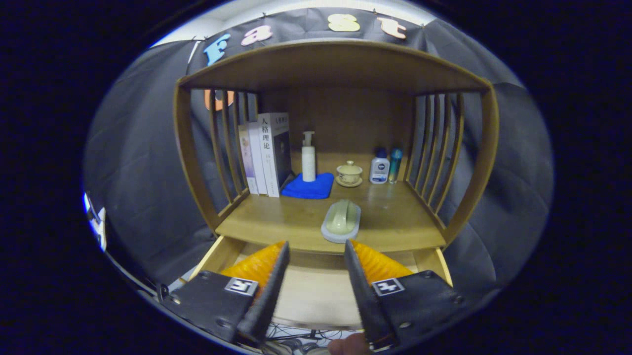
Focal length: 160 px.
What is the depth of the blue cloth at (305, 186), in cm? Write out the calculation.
Real size: about 13.6 cm
Edges: (286, 186), (331, 186)
Size in pixels = 331 - 286 = 45 px
Depth = focal length * real size / size in pixels = 160 * 13.6 / 45 = 48.4 cm
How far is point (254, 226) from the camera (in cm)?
32.7
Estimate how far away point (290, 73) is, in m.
0.28
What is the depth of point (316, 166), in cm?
57.2
